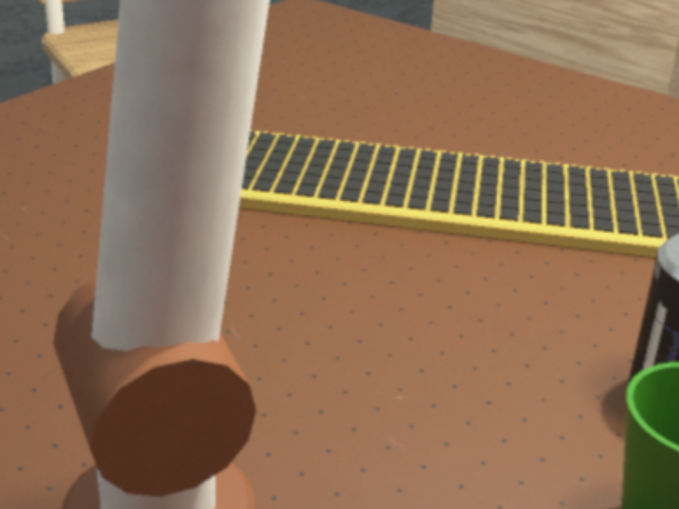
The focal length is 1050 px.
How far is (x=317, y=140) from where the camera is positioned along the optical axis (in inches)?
38.69

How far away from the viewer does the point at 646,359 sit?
2.188ft

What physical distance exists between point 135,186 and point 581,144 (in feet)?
2.255

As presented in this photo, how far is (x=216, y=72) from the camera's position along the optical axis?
0.407 m

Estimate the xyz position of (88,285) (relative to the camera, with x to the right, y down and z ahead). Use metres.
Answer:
(-0.123, 0.015, 0.511)

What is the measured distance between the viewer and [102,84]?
3.653ft

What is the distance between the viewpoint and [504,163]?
95.1cm

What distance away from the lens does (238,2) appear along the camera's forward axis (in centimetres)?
39.8

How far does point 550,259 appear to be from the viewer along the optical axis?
0.844 m

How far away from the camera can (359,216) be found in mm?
876

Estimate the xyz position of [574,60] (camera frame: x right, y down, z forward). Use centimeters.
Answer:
(41.7, -34.5, 187.1)

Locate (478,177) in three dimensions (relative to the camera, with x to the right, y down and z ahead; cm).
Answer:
(12.3, -6.8, 93.1)

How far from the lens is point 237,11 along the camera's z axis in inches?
15.72
